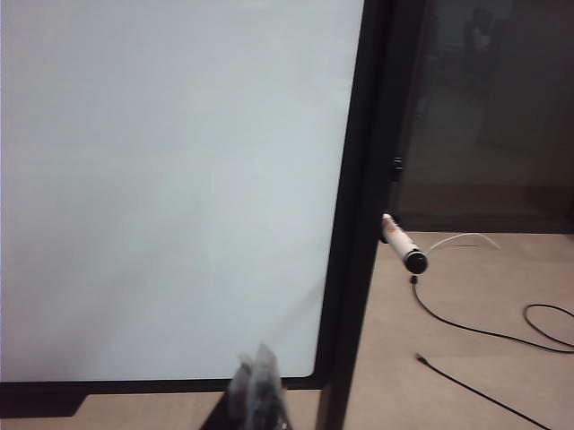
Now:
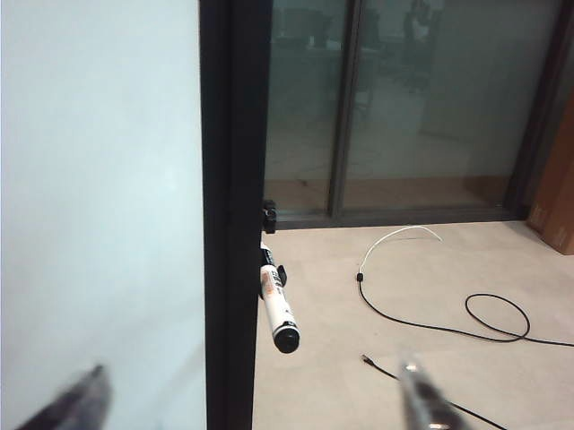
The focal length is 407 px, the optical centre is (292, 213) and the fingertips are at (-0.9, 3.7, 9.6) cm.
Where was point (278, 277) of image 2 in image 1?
[397, 223]
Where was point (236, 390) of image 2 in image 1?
[345, 325]
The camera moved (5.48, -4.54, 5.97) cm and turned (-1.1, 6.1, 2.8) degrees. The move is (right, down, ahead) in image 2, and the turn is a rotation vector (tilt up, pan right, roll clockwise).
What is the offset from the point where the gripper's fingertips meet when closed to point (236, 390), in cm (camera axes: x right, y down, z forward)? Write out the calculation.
Same point in image 1: (345, 325)
Lens distortion: small
Corrected for the turn = (345, 325) rotated by (1.1, -6.1, -2.8) degrees = (306, 314)
Shift in y = 314 - 390 = -76 px
Pixels from centre = 314 - 213 = 101 px
Depth = (focal length * move down - pixels from centre * move ahead) / shift = (407 * (-4.54) - 101 * 5.97) / (-76) = (-1847.78 - 602.97) / (-76) = -2450.75 / (-76) = 32.2 cm
Right of the camera = (x - centre x) * depth / focal length = (236 - 292) * 32.2 / 407 = -4.4 cm
Down from the camera = (y - centre y) * depth / focal length = (390 - 213) * 32.2 / 407 = 14.0 cm
From the fingertips = (right, down, depth) - fingertips = (-4.4, 14.0, 32.2) - (-0.9, 3.7, 9.6) = (-3.5, 10.3, 22.6) cm
If I closed now, would that point be between the fingertips? no
